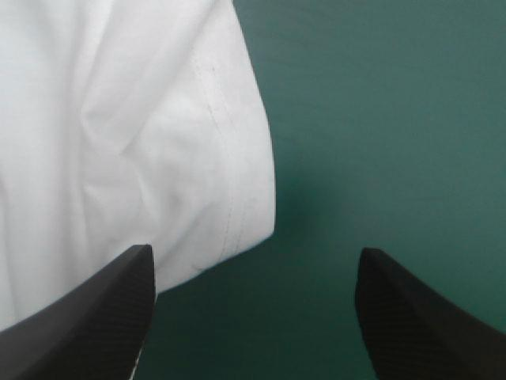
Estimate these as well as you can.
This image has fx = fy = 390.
Query: To aim at the white T-shirt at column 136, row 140, where should the TCP go, across and up or down? Tell me briefly.
Result: Just 1.9 inches left and 1.2 inches up.
Query: How much reach is still needed along the approach axis to get level with the white T-shirt? Tell me briefly.
Result: About 1.9 inches, forward only.
